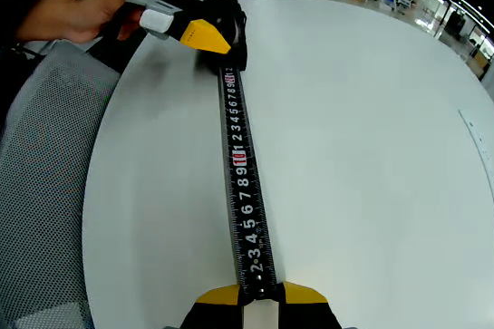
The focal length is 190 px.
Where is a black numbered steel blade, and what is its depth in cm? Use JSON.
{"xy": [248, 227], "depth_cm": 11.7}
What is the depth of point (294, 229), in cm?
13.4
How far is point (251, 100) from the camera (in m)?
0.168
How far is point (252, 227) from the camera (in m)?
0.117
